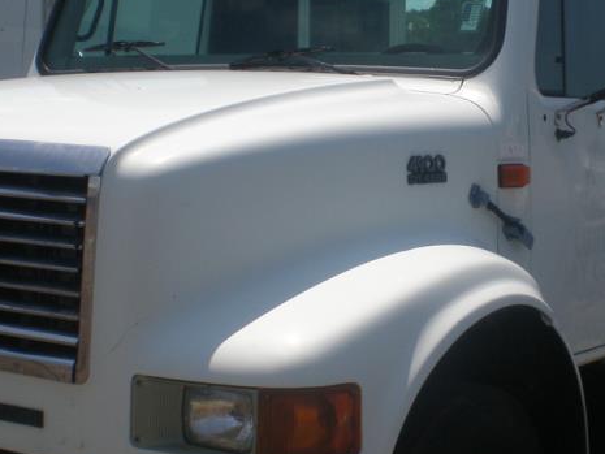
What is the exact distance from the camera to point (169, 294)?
285cm

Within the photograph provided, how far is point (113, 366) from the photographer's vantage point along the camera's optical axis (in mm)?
2814

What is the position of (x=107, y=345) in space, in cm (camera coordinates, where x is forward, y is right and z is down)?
(282, -43, 26)

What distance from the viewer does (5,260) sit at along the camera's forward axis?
2.97 m

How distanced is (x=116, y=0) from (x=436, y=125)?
63.3 inches

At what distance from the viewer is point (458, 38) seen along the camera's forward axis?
3.99m

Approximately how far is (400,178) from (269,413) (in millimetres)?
972

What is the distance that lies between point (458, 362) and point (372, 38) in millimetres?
1274

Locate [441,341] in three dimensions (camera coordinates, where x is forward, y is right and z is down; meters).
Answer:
(2.96, 0.33, 0.27)

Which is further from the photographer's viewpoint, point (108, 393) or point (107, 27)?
point (107, 27)

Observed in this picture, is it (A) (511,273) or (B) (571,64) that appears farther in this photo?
(B) (571,64)

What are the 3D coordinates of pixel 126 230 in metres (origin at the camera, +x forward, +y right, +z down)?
(2.83, -0.39, 0.01)

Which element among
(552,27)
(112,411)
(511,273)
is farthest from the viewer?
(552,27)

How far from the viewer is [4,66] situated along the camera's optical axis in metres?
11.3

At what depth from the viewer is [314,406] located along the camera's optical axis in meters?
2.68

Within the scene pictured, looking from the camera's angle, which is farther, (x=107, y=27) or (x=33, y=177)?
(x=107, y=27)

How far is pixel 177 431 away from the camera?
2.78m

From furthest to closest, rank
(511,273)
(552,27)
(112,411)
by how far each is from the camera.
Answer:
(552,27), (511,273), (112,411)

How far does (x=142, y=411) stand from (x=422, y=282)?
0.74 m

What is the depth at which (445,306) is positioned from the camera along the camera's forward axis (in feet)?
10.0

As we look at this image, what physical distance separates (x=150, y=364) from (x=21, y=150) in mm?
612

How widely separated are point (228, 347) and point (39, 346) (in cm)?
47

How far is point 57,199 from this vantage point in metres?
2.91
